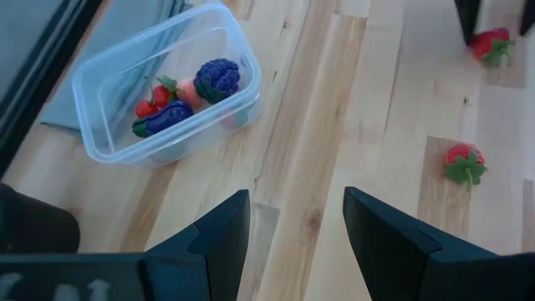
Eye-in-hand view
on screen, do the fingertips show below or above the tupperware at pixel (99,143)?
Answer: Below
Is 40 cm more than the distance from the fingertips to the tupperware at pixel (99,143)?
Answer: Yes
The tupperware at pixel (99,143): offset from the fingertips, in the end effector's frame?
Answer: Left: 17.1 cm, then down: 2.2 cm, then forward: 14.3 cm
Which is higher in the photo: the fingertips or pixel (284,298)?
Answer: The fingertips
